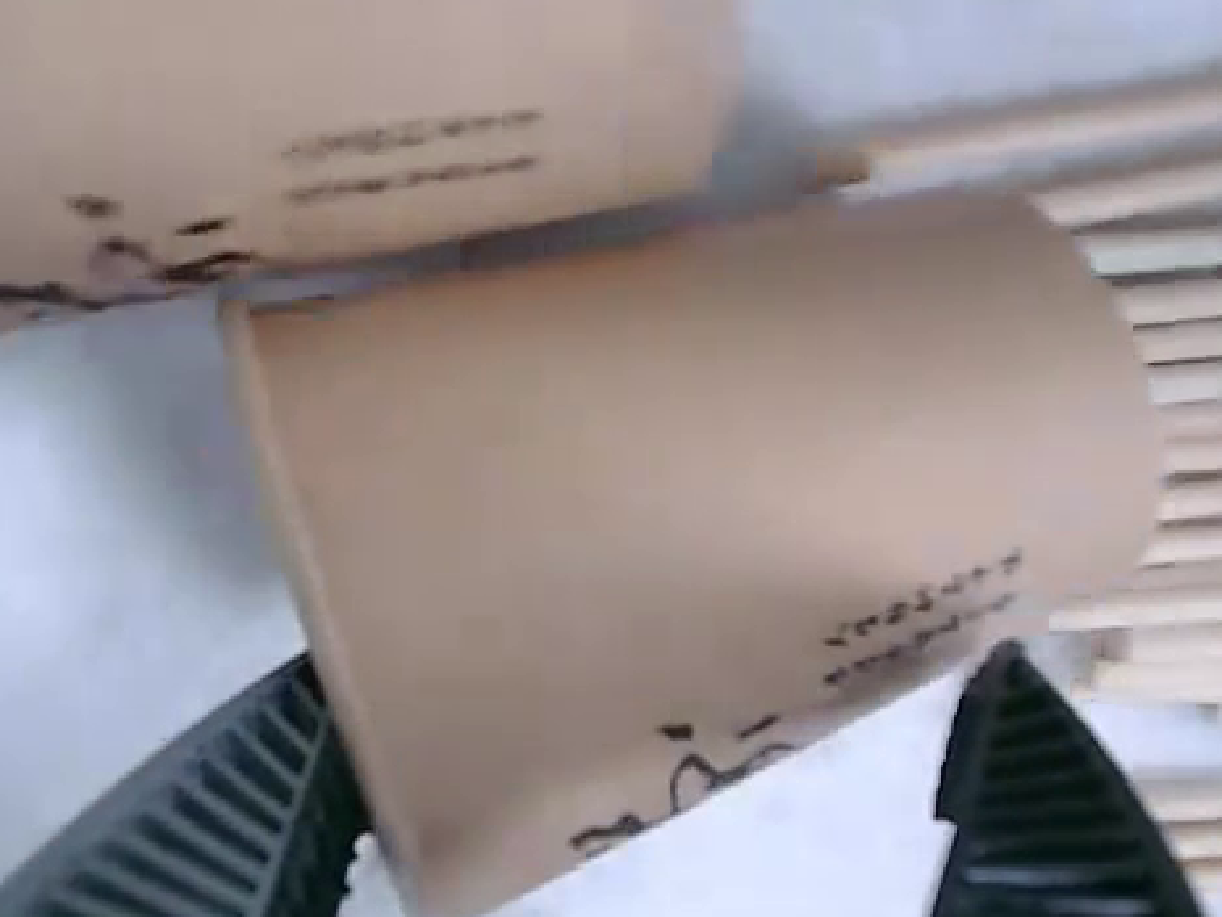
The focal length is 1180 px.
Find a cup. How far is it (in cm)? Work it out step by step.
Pixel: (697, 524)
Endpoints: (309, 638), (1147, 386)
Apparent size = √((1147 - 309)² + (638 - 386)²) = 875 px
Actual size ≈ 9.2 cm
Distance from the camera = focal length × actual size / apparent size = 1180 × 9.2 / 875 = 12.4 cm
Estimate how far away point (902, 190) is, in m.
0.156
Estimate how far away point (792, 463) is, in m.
0.117
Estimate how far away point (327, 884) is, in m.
0.106
